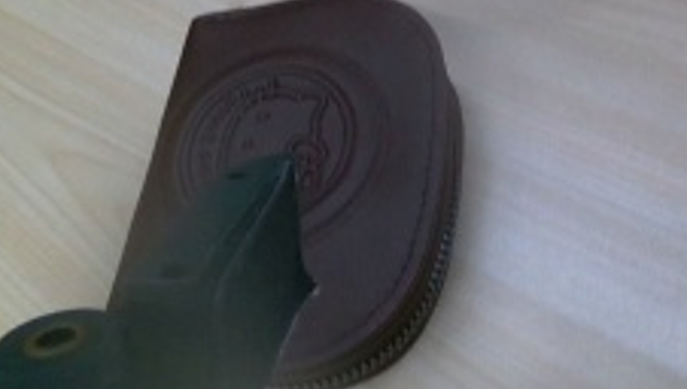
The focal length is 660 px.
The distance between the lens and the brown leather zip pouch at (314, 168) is 0.169 meters.
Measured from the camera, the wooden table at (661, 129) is 0.168 meters away.
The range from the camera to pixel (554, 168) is 0.175 meters.
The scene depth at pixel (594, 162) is 0.172 meters.
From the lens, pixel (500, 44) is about 0.198 meters away.
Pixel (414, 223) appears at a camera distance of 0.154 meters.
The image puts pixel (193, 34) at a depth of 0.205 meters.
